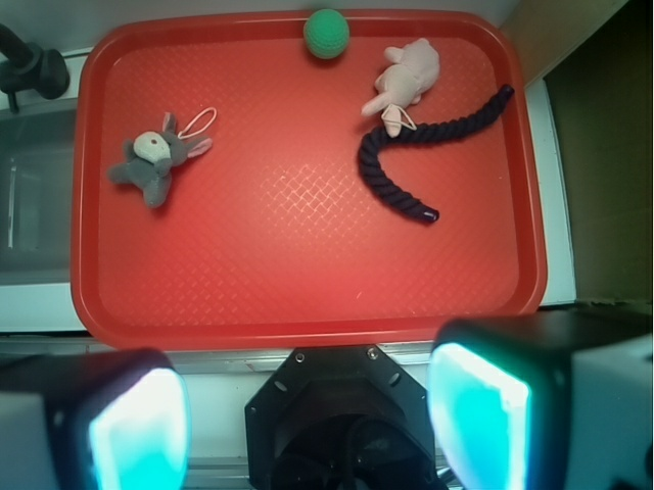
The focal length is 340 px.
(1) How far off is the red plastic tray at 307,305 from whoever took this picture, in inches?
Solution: about 11.5 in
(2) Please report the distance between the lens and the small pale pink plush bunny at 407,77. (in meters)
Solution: about 0.278 m
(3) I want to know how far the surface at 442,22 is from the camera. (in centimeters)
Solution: about 30.1 cm
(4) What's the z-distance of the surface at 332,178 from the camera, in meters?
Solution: about 0.301 m
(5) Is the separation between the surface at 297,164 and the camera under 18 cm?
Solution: no
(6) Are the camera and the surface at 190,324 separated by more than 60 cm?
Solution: no
